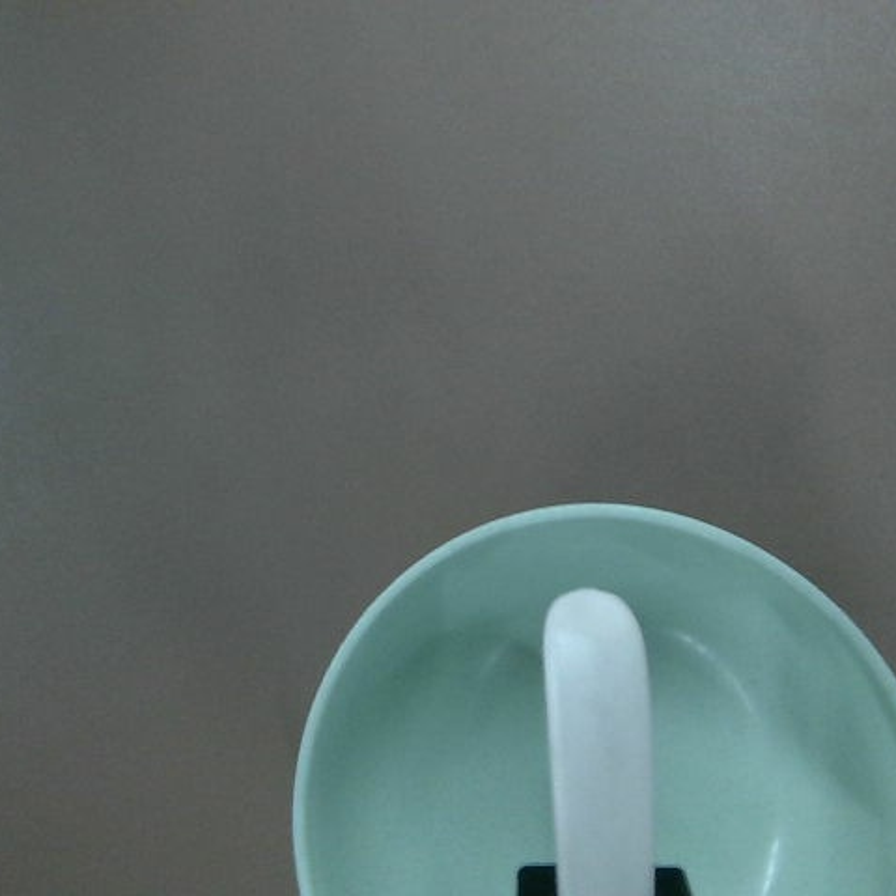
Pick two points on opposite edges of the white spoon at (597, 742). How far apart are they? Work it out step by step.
True size ≈ 1.6 cm
Endpoints: (550, 744), (653, 740)
Apparent size = √((653 − 550)² + (744 − 740)²) = 103 px
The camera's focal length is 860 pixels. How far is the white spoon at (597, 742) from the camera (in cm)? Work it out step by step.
Depth = focal length × true size / apparent size = 860 × 1.6 / 103 = 13.4 cm
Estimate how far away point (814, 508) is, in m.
0.227
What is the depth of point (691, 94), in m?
0.247
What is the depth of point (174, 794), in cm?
25.9
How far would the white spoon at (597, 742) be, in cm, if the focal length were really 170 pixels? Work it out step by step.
Depth = focal length × true size / apparent size = 170 × 1.6 / 103 = 2.6 cm
